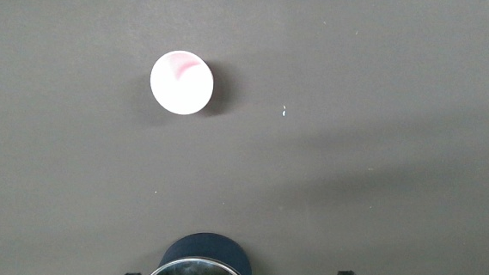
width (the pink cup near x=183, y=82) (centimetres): 7.8
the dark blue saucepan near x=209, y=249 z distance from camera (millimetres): 507
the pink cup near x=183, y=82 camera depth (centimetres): 46.3
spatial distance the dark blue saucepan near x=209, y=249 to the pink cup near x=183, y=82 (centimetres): 24.8
